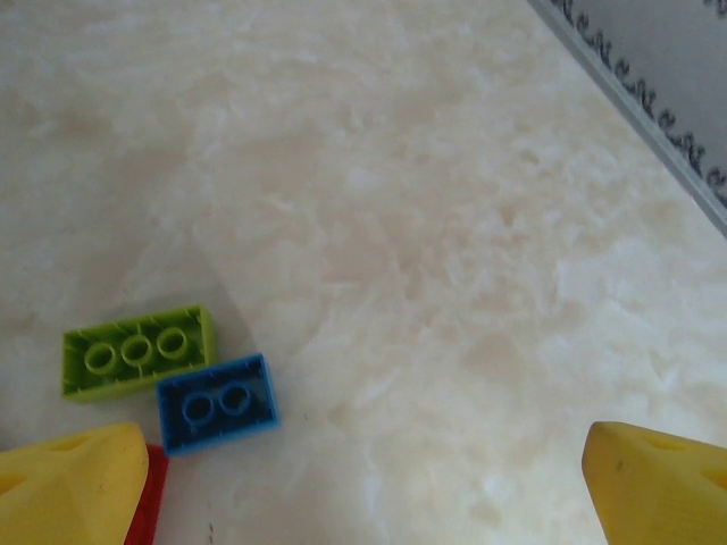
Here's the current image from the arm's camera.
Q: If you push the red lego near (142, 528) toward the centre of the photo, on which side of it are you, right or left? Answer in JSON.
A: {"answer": "left"}
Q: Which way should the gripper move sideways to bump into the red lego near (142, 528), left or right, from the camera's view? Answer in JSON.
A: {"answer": "left"}
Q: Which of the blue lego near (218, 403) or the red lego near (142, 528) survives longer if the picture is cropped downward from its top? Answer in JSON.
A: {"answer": "the red lego"}
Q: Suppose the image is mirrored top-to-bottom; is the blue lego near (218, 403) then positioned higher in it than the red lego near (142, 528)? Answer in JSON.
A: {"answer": "no"}
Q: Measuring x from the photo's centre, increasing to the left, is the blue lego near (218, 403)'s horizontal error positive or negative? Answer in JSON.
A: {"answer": "positive"}
